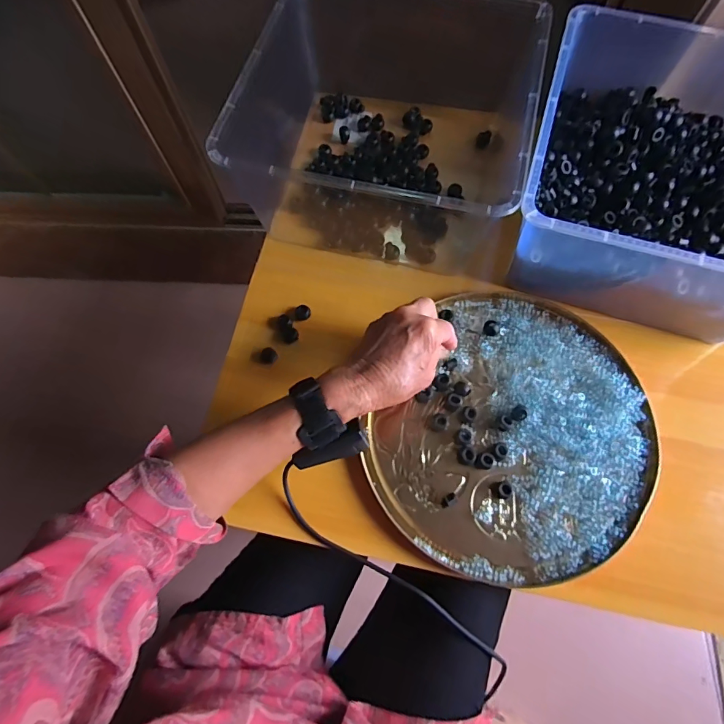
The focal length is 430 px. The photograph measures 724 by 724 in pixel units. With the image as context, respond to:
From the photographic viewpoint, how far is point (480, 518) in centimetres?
41.8

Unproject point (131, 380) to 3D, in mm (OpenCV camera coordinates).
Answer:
(-648, 51, 1187)

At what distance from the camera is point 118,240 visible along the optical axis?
4.023 ft

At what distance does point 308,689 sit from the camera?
40.6cm

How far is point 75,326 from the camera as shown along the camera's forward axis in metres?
1.03

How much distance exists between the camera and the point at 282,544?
482mm

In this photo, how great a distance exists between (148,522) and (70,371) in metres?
1.07

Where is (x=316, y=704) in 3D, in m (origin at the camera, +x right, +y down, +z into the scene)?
(-0.043, 0.319, 0.395)

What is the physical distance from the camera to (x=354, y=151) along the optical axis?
56.9cm

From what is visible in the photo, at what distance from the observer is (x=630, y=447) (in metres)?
0.43

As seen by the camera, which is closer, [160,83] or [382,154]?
[382,154]

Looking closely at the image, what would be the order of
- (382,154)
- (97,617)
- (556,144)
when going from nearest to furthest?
(97,617) → (556,144) → (382,154)

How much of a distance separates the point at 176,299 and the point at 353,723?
102.3 centimetres

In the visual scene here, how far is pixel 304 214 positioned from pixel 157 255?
35.06 inches

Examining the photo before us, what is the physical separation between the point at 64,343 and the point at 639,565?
4.062 feet

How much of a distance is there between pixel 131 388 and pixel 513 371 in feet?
3.66

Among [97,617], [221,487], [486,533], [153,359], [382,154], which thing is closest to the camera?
[97,617]

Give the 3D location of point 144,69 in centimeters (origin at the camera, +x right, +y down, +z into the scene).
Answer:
(-38.8, -52.4, 75.8)

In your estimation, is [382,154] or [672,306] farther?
[382,154]

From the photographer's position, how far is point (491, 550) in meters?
0.41

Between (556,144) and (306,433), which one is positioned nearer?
(306,433)

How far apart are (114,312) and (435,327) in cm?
97.1

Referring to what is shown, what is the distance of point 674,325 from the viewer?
471 millimetres
